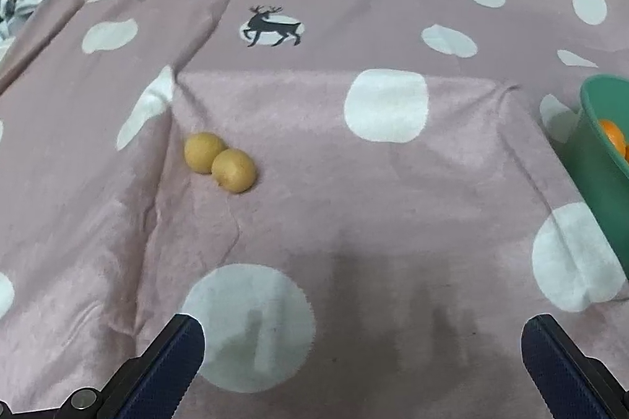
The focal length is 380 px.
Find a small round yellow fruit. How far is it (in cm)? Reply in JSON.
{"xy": [235, 172], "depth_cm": 21.3}
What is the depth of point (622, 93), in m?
0.29
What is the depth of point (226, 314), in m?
0.18
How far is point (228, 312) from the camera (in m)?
0.18
